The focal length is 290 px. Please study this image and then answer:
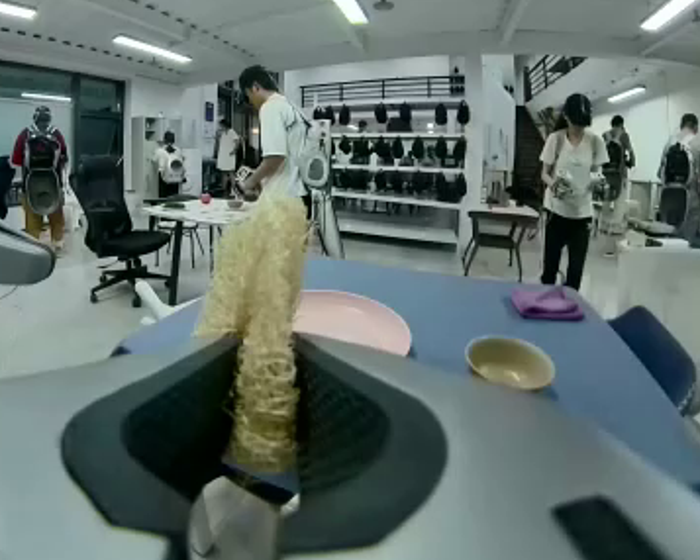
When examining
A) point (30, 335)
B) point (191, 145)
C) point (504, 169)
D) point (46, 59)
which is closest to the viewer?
point (30, 335)

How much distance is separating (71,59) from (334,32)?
4096 mm

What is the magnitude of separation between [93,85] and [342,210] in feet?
15.651

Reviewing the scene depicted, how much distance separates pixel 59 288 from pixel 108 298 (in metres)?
0.520

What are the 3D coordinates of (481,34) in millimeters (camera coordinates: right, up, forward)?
(1878, 2845, 2891)

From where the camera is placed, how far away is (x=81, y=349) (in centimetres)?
127.7

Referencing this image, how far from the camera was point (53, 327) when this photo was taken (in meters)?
1.328

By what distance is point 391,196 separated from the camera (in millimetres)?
3618

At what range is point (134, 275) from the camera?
194.3 centimetres

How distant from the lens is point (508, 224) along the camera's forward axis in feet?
9.351

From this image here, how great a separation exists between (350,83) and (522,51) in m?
2.799

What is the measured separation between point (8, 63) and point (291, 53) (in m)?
4.559

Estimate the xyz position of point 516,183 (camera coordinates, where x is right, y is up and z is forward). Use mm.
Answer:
(2891, 1451, 4792)

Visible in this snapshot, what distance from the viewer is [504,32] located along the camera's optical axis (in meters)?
2.620

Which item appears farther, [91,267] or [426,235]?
[426,235]

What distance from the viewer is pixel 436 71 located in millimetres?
4302

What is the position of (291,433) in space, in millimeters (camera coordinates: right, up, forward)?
(-17, -53, 101)

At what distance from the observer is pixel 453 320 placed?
0.588m

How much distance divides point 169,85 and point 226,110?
1.238m

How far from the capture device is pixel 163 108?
380.6 cm

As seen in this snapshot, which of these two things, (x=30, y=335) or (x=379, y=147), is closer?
(x=30, y=335)

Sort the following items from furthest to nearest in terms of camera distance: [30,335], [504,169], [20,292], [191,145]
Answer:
[504,169] → [191,145] → [20,292] → [30,335]
